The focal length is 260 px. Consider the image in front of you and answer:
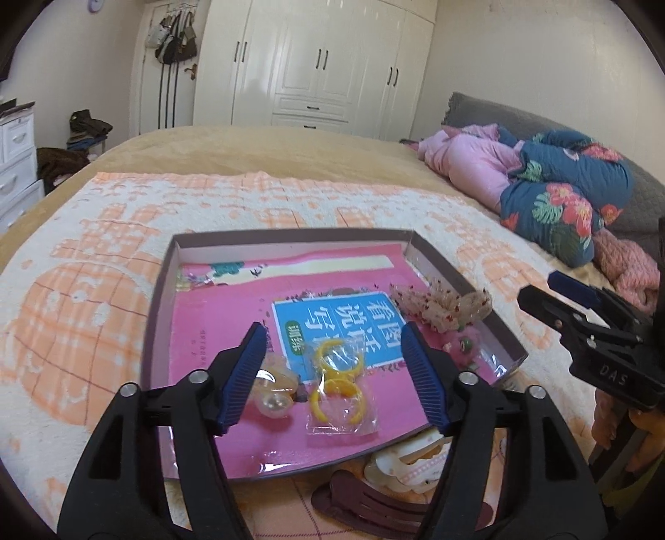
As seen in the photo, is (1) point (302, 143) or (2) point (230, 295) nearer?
(2) point (230, 295)

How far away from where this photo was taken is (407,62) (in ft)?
6.797

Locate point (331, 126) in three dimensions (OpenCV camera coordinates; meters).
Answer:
(-0.003, -1.425, 2.373)

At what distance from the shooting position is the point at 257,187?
1.473 ft

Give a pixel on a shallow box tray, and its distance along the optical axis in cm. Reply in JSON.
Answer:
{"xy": [160, 316], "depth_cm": 16.4}

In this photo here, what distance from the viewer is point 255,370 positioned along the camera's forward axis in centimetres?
9.6

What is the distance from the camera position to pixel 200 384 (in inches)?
2.66

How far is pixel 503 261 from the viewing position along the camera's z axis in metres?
0.402

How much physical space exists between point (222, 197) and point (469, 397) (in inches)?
16.87

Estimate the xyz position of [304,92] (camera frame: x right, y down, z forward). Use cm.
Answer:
(-27.6, -168.8, 209.2)

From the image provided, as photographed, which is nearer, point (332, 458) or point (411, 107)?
point (332, 458)

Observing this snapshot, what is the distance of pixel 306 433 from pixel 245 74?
2.661m

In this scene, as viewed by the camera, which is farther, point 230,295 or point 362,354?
point 230,295

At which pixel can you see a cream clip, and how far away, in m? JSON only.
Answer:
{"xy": [410, 465], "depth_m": 0.109}

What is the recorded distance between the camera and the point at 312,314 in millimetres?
226

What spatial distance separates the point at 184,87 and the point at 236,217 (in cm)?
292.1

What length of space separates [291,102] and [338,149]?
1.655 m

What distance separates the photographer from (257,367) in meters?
0.099

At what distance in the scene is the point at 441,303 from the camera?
238 mm
